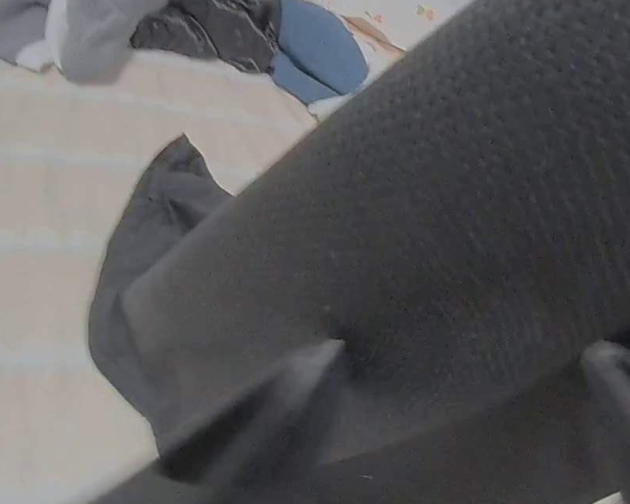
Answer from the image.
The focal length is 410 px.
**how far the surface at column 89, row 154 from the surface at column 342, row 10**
0.503 m

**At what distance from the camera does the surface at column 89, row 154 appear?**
0.323 m

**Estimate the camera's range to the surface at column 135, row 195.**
0.316 m

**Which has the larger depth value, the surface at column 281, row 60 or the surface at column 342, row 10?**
the surface at column 342, row 10

